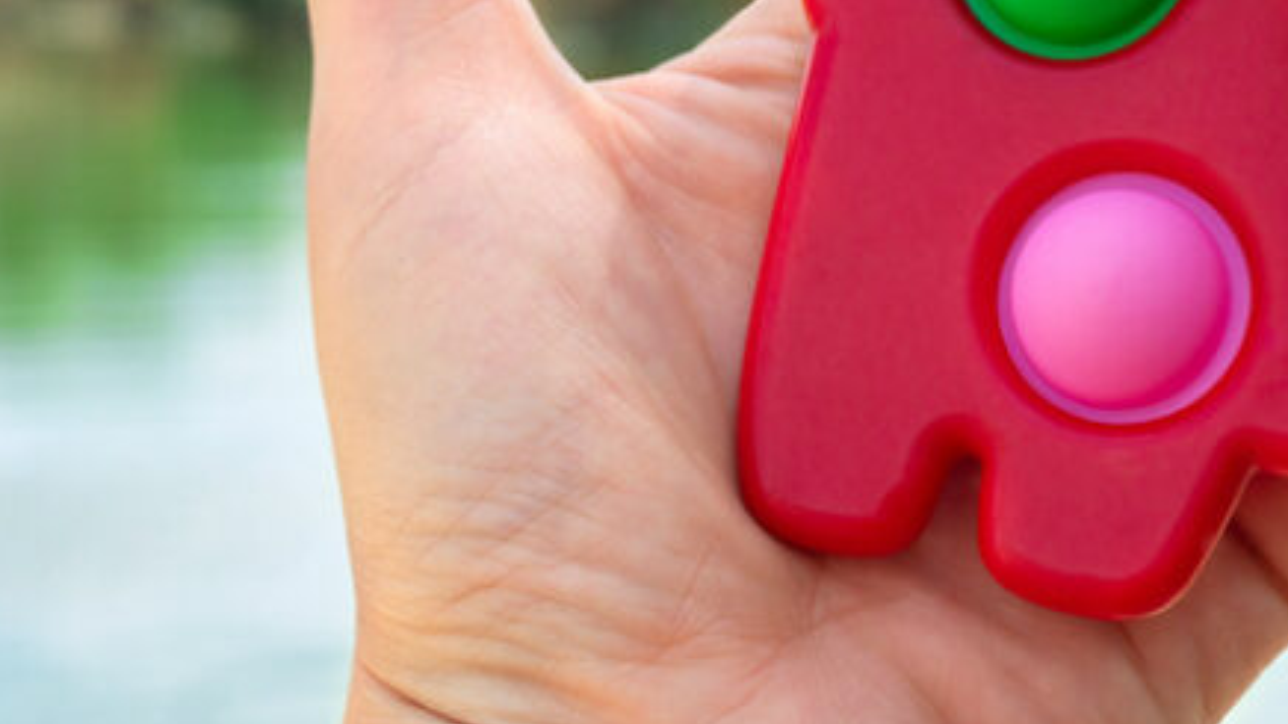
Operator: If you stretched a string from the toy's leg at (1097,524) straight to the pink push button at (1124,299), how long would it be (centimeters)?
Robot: 2.4 cm
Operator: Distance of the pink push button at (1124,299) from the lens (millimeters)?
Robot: 336 mm
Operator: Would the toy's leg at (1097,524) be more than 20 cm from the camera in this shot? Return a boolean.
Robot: true
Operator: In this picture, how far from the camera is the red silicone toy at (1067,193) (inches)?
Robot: 13.5 in
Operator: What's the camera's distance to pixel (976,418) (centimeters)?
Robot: 34.1 cm
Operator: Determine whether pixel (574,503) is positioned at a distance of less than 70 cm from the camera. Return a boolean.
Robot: true
